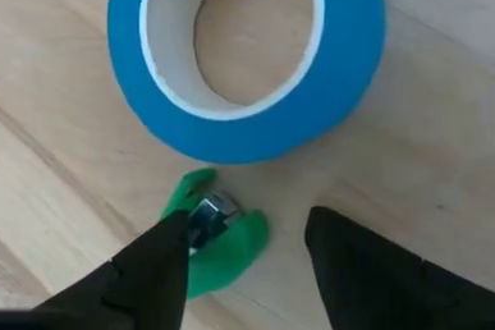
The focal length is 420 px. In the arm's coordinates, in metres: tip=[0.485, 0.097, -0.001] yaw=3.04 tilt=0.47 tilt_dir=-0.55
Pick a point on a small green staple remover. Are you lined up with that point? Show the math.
Small green staple remover: at (215, 241)
Going straight down, the gripper lands at: (249, 224)
Gap right in the picture: about -0.008 m
Gap up in the picture: about -0.004 m
Picture right, in the arm's axes = (cos(yaw), sin(yaw)) = (cos(3.04), sin(3.04)) = (-0.995, 0.101)
Picture up, in the arm's axes = (-sin(yaw), cos(yaw)) = (-0.101, -0.995)
Move = gap right * picture right + gap up * picture up = -0.008 * (-0.995, 0.101) + (-0.004) * (-0.101, -0.995) = (0.008, 0.003) m
Target = tip + move = (0.485, 0.097) + (0.008, 0.003) = (0.493, 0.100) m
Distance to move = sqrt(0.008^2 + 0.003^2) = 0.009 m
Lined up (within 0.02 m)? 0.009 < 0.02, so yes
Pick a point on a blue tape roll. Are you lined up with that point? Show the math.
Blue tape roll: at (247, 36)
Going straight down, the gripper lands at: (249, 224)
Gap right in the picture: about -0.002 m
Gap up in the picture: about 0.049 m
Picture right, in the arm's axes = (cos(yaw), sin(yaw)) = (cos(3.04), sin(3.04)) = (-0.995, 0.101)
Picture up, in the arm's axes = (-sin(yaw), cos(yaw)) = (-0.101, -0.995)
Move = gap right * picture right + gap up * picture up = -0.002 * (-0.995, 0.101) + 0.049 * (-0.101, -0.995) = (-0.003, -0.049) m
Target = tip + move = (0.485, 0.097) + (-0.003, -0.049) = (0.482, 0.048) m
Distance to move = sqrt((-0.003)^2 + (-0.049)^2) = 0.049 m
Lined up (within 0.02 m)? 0.049 >= 0.02, so no
